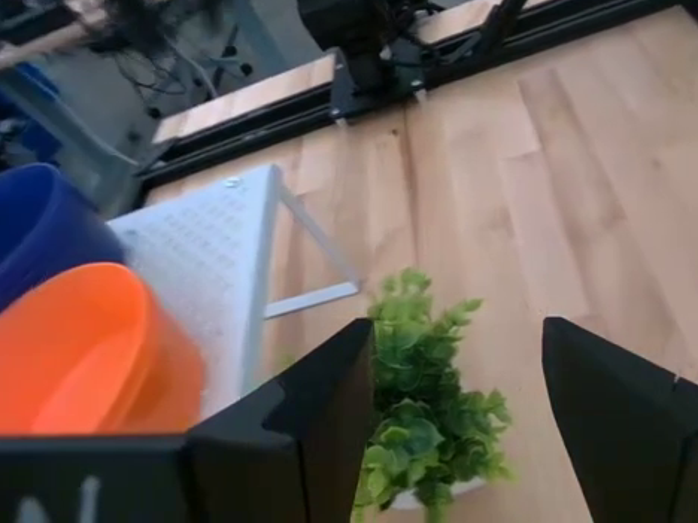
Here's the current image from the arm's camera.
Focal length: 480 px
The blue bowl at 42,222 lies to the gripper's left.
The approach-axis offset between the TCP and the small plant is 7.8 cm.
The gap from the gripper tips to the plain orange round bowl at 81,365 is around 24.5 cm.
The horizontal and vertical correction to target the small plant is 0.4 cm left and 9.9 cm down.
The side of the gripper that the white perforated metal rack at 197,239 is on is the left.
